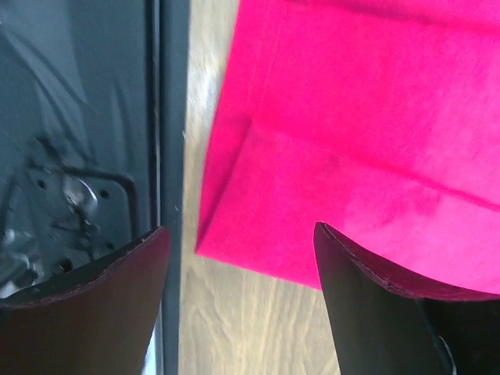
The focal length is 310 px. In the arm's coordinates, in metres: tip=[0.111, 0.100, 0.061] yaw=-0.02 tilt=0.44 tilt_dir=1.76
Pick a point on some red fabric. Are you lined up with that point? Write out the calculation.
Red fabric: at (356, 123)
Going straight down, the gripper lands at: (248, 198)
Gap right in the image ≈ 0.056 m
Gap up in the image ≈ 0.044 m
Image right, in the arm's axes = (cos(yaw), sin(yaw)) = (cos(-0.02), sin(-0.02)) = (1.000, -0.020)
Image up, in the arm's axes = (-sin(yaw), cos(yaw)) = (0.020, 1.000)
Move = gap right × image right + gap up × image up = 0.056 × (1.000, -0.020) + 0.044 × (0.020, 1.000) = (0.057, 0.043) m
Goal = tip + move = (0.111, 0.100) + (0.057, 0.043) = (0.168, 0.143) m
Distance to move = √(0.057² + 0.043²) = 0.071 m
Lined up (within 0.02 m)? 0.071 ≥ 0.02, so no
